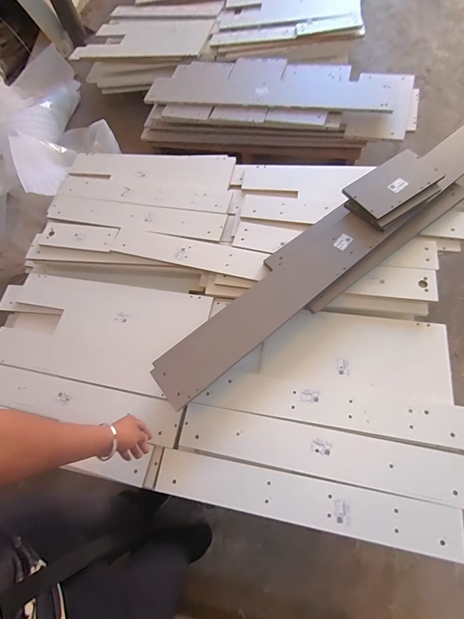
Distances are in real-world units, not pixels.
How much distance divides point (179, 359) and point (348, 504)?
0.611m

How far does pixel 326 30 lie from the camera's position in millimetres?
1667

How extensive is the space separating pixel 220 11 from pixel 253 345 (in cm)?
231.0

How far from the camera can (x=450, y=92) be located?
5.785 feet

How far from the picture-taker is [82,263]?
129.2cm

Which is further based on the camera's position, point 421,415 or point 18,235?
point 18,235

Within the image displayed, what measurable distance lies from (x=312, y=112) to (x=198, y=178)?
634 millimetres

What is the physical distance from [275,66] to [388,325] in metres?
1.470

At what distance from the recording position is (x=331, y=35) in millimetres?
1651

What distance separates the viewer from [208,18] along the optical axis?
6.669ft

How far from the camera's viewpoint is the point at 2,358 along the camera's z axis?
3.738 feet

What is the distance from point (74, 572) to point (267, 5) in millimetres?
2825

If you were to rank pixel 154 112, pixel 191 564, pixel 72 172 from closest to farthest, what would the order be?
pixel 191 564 → pixel 72 172 → pixel 154 112

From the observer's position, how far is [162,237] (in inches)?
48.37

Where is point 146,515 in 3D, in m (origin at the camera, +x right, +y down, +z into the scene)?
(-0.290, 0.698, 1.051)

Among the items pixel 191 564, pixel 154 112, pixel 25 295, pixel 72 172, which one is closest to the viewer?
pixel 191 564

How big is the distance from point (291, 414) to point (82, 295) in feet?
2.947

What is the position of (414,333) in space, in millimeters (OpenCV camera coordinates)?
(593, 77, 1007)

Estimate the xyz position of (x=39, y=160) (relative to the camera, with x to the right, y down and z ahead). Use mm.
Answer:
(-980, -756, 1574)

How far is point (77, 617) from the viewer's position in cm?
47.2

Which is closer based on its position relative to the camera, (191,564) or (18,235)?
(191,564)

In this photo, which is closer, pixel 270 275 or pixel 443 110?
pixel 270 275

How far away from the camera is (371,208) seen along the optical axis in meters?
1.013
